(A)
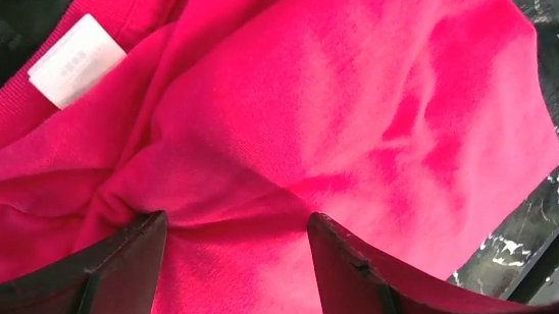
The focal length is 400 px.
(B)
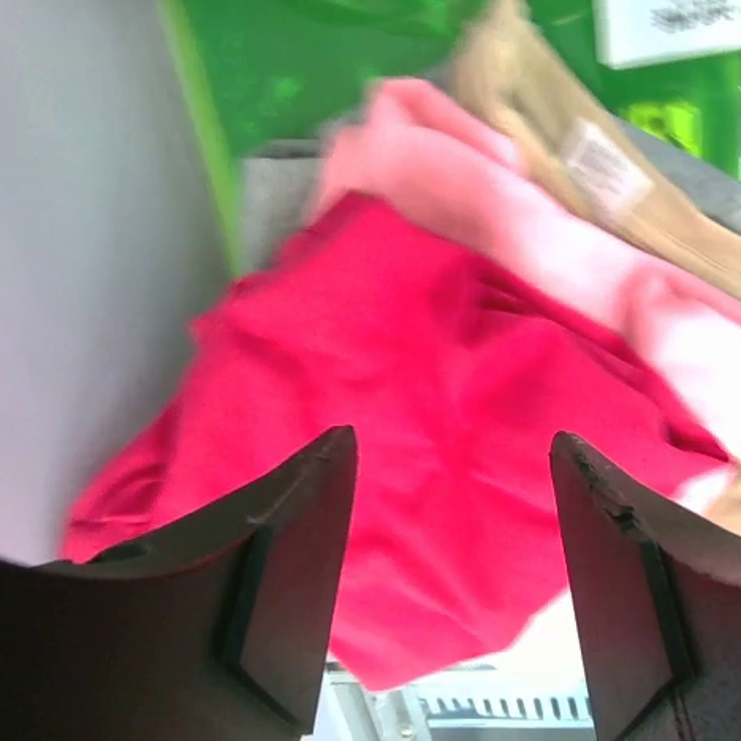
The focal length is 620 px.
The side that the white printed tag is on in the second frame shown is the right.
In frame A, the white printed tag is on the left.
